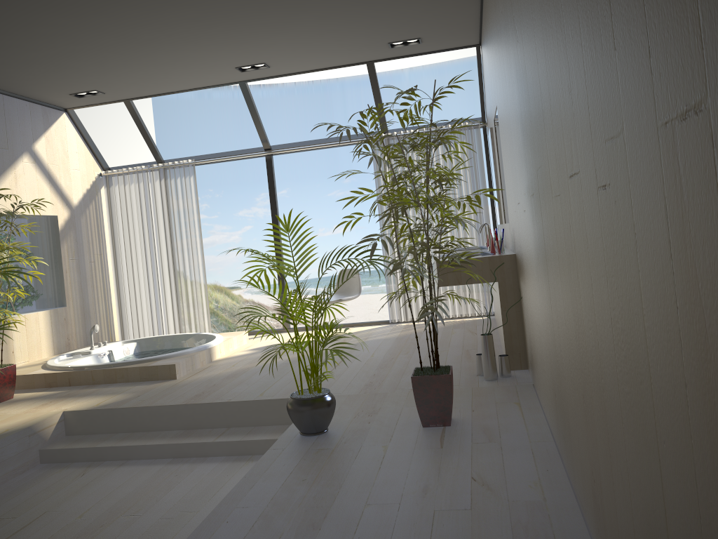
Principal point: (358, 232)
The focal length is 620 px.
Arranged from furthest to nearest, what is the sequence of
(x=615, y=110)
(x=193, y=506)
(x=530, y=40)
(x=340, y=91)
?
(x=340, y=91) > (x=193, y=506) > (x=530, y=40) > (x=615, y=110)

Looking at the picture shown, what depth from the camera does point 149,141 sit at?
717 centimetres

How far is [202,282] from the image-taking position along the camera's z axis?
7.23 m

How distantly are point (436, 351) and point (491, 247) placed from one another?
4.65ft

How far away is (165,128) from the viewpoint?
16.3 m

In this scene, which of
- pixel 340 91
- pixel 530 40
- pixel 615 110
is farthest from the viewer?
pixel 340 91

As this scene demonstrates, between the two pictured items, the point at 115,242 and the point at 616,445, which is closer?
the point at 616,445

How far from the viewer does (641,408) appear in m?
1.10

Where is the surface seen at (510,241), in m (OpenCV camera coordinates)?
(1.12, 0.07, 4.56)

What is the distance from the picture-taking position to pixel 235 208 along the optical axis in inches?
667

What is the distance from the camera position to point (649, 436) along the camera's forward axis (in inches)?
41.8

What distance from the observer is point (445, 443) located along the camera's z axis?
2867 millimetres

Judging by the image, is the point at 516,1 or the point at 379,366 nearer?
the point at 516,1

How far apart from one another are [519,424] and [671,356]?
230cm

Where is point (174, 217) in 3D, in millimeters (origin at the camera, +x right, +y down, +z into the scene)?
(-2149, -167, 7245)

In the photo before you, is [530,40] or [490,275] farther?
[490,275]

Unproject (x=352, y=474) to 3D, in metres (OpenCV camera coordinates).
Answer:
(-0.03, 1.02, 2.61)

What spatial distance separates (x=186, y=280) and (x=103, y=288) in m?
0.98

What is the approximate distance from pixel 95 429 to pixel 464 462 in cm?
284

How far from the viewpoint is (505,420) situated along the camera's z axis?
312cm

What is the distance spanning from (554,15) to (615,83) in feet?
2.05

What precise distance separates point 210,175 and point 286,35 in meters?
12.0

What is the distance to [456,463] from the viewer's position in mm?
2613
